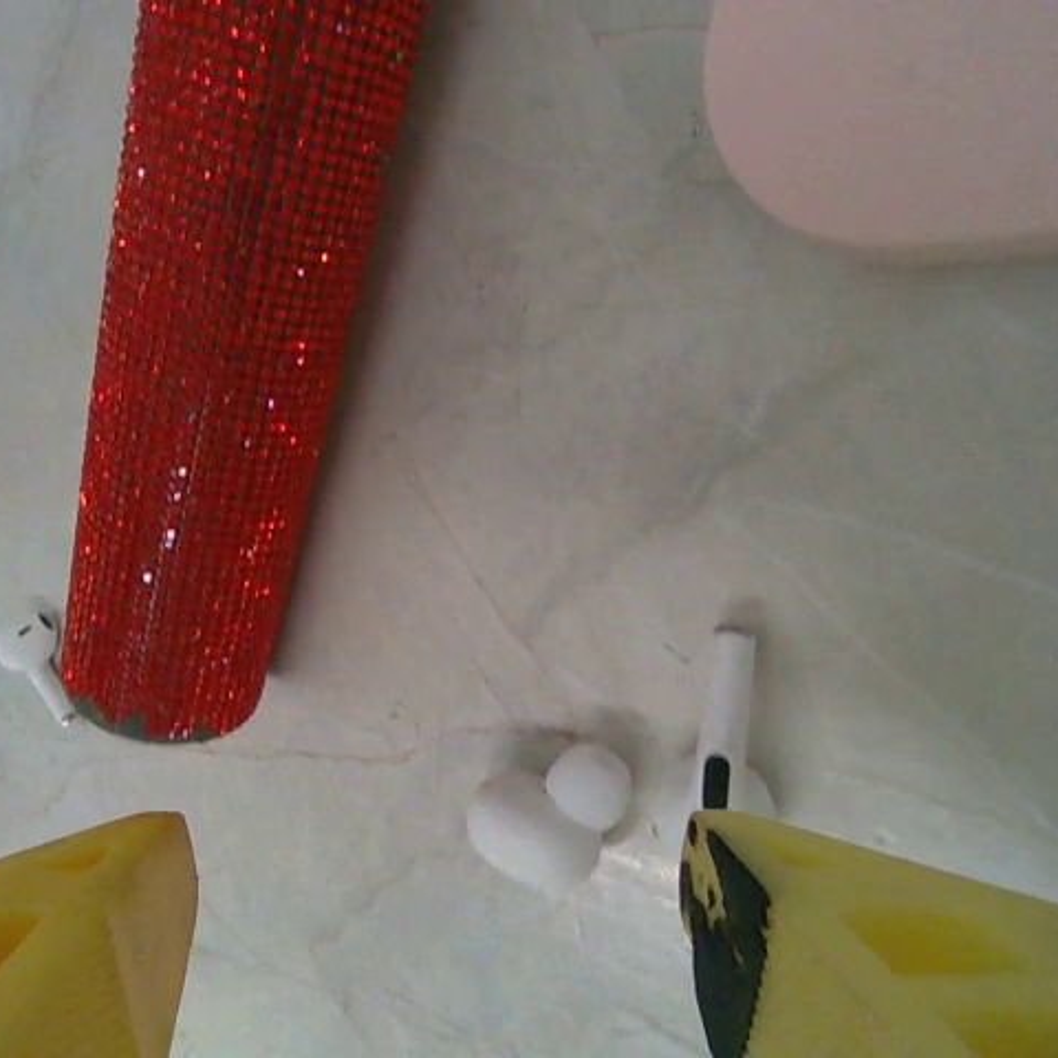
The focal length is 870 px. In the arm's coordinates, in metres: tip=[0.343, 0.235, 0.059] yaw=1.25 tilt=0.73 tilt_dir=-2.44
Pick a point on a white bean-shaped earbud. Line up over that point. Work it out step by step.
White bean-shaped earbud: at (556, 812)
Spot straight below the gripper: (623, 739)
Gap right in the picture ≈ -0.007 m
Gap up in the picture ≈ -0.011 m
Picture right, in the arm's axes = (cos(yaw), sin(yaw)) = (cos(1.25), sin(1.25)) = (0.315, 0.949)
Picture up, in the arm's axes = (-sin(yaw), cos(yaw)) = (-0.949, 0.315)
Move = gap right * picture right + gap up * picture up = -0.007 * (0.315, 0.949) + (-0.011) * (-0.949, 0.315) = (0.008, -0.010) m
New position = tip + move = (0.343, 0.235) + (0.008, -0.010) = (0.351, 0.225) m
Length of the move = sqrt(0.008^2 + (-0.010)^2) = 0.013 m
Lined up to begin with (within 0.02 m)? 0.013 < 0.02, so yes
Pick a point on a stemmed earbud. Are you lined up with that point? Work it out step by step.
Stemmed earbud: at (721, 739)
Spot straight below the gripper: (623, 739)
Gap right in the picture ≈ 0.016 m
Gap up in the picture ≈ 0.004 m
Picture right, in the arm's axes = (cos(yaw), sin(yaw)) = (cos(1.25), sin(1.25)) = (0.315, 0.949)
Picture up, in the arm's axes = (-sin(yaw), cos(yaw)) = (-0.949, 0.315)
Move = gap right * picture right + gap up * picture up = 0.016 * (0.315, 0.949) + 0.004 * (-0.949, 0.315) = (0.001, 0.016) m
New position = tip + move = (0.343, 0.235) + (0.001, 0.016) = (0.344, 0.251) m
Length of the move = sqrt(0.001^2 + 0.016^2) = 0.016 m
Lined up (within 0.02 m)? 0.016 < 0.02, so yes
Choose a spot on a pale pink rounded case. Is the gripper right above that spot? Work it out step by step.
Pale pink rounded case: at (918, 111)
Spot straight below the gripper: (623, 739)
Gap right in the picture ≈ 0.040 m
Gap up in the picture ≈ 0.072 m
Picture right, in the arm's axes = (cos(yaw), sin(yaw)) = (cos(1.25), sin(1.25)) = (0.315, 0.949)
Picture up, in the arm's axes = (-sin(yaw), cos(yaw)) = (-0.949, 0.315)
Move = gap right * picture right + gap up * picture up = 0.040 * (0.315, 0.949) + 0.072 * (-0.949, 0.315) = (-0.056, 0.061) m
New position = tip + move = (0.343, 0.235) + (-0.056, 0.061) = (0.287, 0.296) m
Length of the move = sqrt((-0.056)^2 + 0.061^2) = 0.083 m
Lined up (within 0.02 m)? 0.083 >= 0.02, so no
